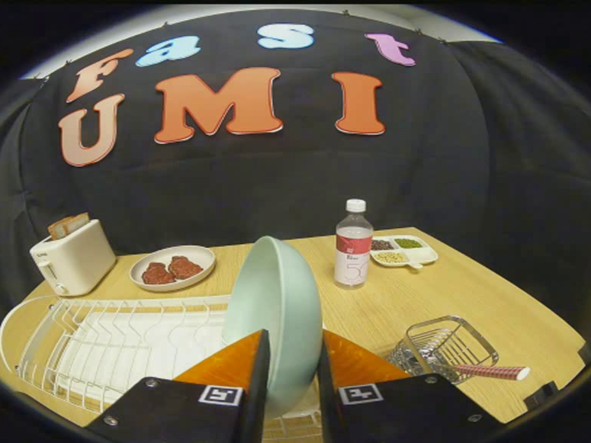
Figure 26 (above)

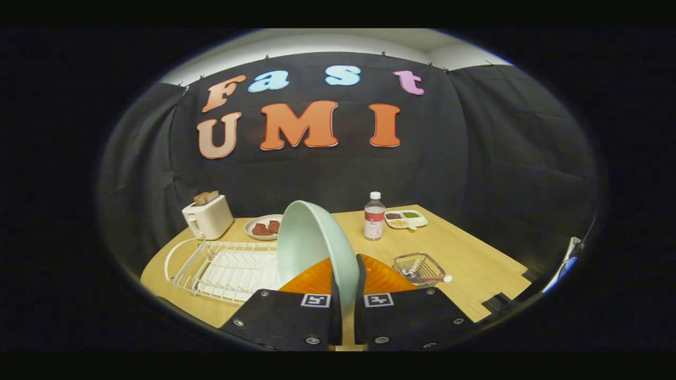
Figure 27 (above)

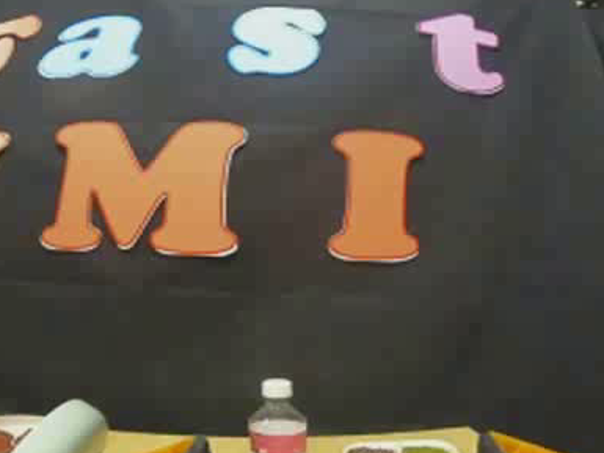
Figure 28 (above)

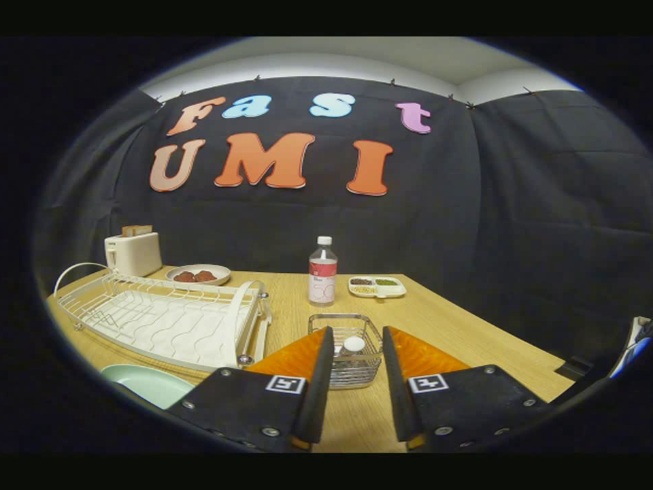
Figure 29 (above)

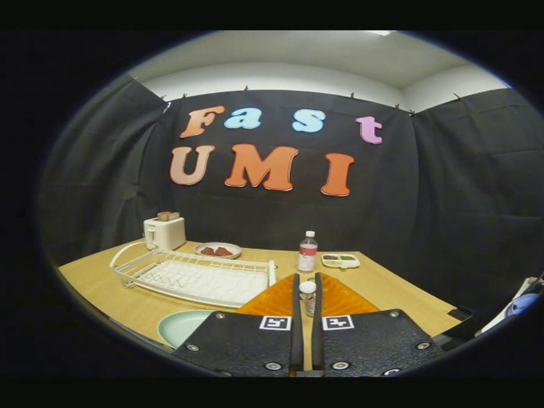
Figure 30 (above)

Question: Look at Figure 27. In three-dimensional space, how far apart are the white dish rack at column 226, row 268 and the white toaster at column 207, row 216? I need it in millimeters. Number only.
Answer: 235

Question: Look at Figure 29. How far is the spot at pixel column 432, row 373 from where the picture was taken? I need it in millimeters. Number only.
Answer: 76

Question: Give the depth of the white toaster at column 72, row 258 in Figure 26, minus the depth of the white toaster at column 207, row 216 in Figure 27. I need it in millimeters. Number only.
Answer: -103

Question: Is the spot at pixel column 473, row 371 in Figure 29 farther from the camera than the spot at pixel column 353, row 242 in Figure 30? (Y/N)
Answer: N

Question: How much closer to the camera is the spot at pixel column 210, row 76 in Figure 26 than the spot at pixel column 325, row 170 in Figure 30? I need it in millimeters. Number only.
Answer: 356

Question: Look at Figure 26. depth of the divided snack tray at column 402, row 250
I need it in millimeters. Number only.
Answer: 518

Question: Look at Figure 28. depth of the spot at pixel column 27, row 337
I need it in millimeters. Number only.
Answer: 766

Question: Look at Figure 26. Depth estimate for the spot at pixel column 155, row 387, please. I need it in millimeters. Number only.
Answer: 58

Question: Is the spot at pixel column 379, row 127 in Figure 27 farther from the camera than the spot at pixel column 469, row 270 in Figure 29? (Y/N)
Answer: N

